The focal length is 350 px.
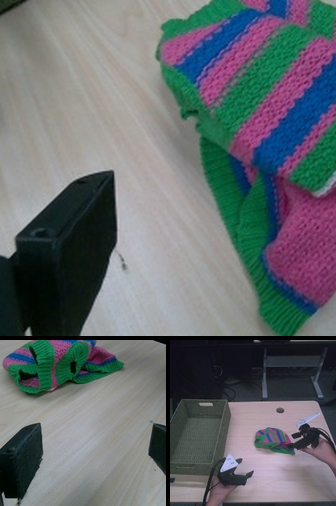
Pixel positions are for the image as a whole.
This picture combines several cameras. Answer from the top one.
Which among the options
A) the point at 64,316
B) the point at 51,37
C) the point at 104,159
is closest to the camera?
the point at 64,316

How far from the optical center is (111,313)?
197 mm

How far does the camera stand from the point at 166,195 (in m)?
0.216

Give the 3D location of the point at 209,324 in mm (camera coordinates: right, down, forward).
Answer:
(22, 82, 180)

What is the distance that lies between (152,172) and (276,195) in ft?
0.268

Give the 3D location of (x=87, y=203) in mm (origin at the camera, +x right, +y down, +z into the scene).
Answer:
(-18, 8, 81)

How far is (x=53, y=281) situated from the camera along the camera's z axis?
68 millimetres

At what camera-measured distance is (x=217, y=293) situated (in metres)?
0.185

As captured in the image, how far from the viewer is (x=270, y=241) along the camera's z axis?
178mm

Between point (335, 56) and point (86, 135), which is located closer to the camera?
point (335, 56)

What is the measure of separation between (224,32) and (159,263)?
0.132 meters

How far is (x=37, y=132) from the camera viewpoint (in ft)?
0.873

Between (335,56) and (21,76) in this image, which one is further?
(21,76)

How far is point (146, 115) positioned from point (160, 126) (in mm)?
15

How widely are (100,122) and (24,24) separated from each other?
14.4 centimetres

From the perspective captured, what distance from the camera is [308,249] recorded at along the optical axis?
156 mm

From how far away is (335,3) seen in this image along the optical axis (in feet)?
0.791
